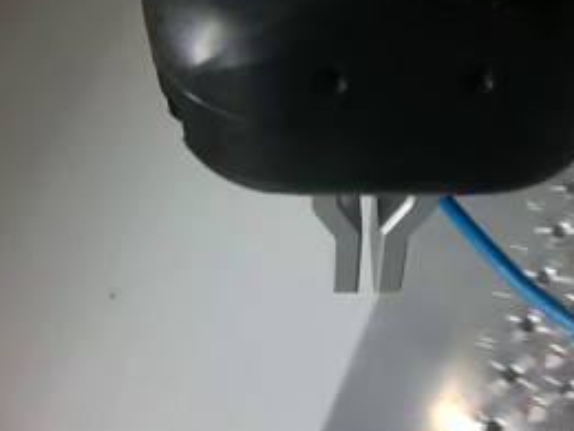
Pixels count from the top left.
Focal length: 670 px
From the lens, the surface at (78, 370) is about 126.5 cm away.
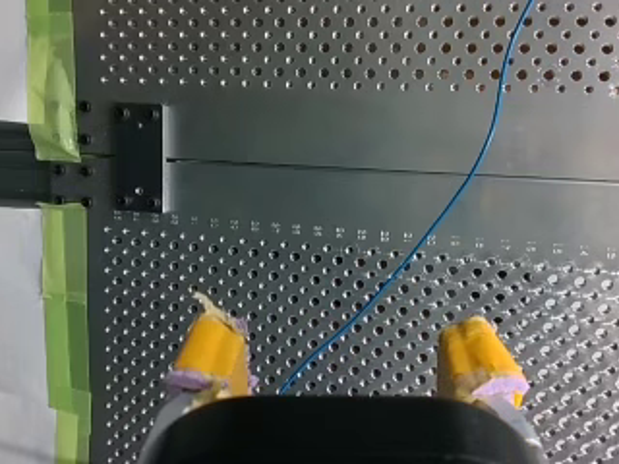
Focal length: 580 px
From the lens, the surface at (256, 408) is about 8.3 cm away.
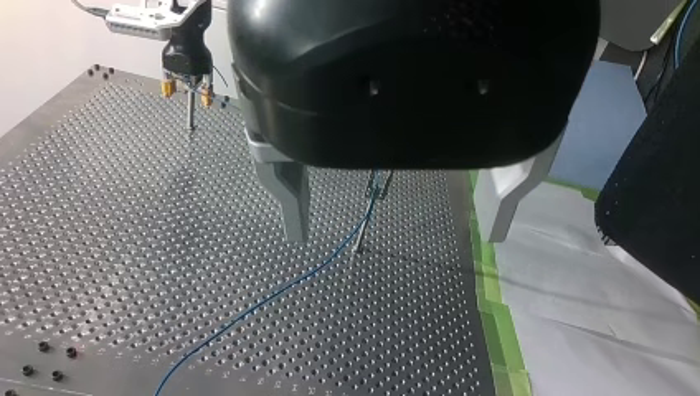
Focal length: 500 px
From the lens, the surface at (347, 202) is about 89.2 cm away.
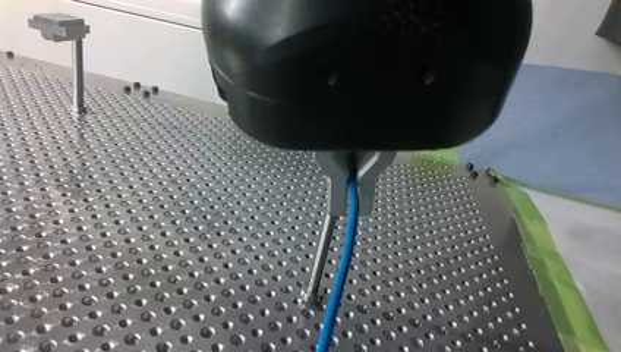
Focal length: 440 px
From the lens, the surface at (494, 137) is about 86.1 cm away.
